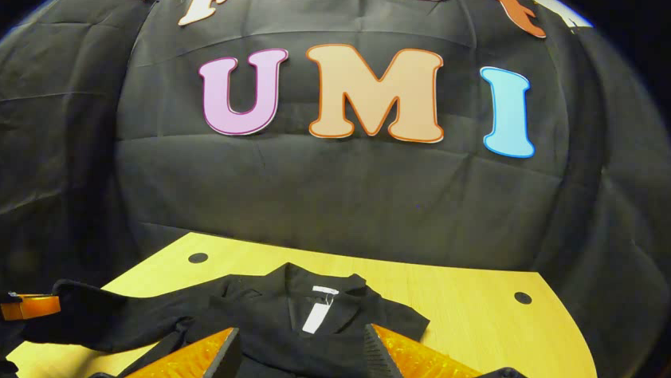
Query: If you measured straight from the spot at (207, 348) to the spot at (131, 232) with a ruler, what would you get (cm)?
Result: 112
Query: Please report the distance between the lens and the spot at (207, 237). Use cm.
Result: 76
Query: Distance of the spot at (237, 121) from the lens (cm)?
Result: 74
